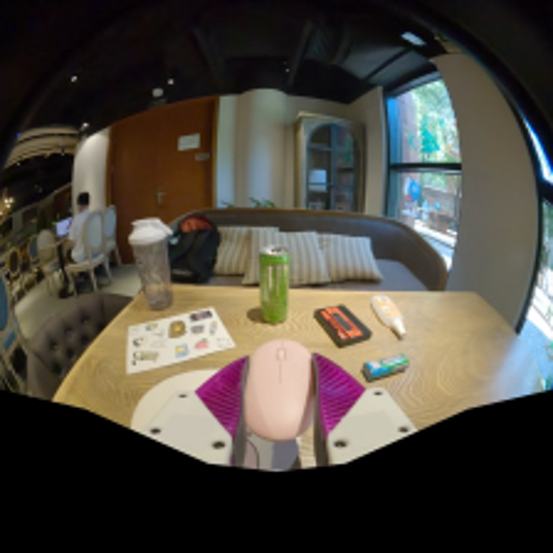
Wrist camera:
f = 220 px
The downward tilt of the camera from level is 24 deg.
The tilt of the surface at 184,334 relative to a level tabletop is 1 deg.
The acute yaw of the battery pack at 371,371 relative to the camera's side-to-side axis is 6 deg.
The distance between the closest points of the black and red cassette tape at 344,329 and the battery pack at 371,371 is 6.6 centimetres.
